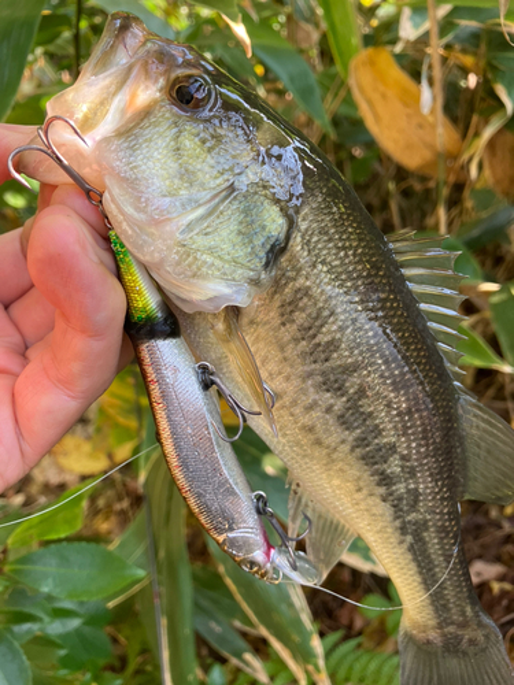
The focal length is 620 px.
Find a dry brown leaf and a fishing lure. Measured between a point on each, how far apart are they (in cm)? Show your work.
Dry brown leaf: at (398, 113), depth ~ 32.7 cm
Fishing lure: at (193, 417), depth ~ 16.8 cm
Difference in the image plane ~ 16.7 cm
Depth difference = 32.7 - 16.8 = 15.9 cm
Total distance = sqrt(difference in the image plane**2 + depth difference**2) = sqrt(16.7**2 + 15.9**2) = 23.1 cm
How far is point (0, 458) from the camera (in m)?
0.180
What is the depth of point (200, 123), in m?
0.166
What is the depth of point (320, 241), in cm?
17.5
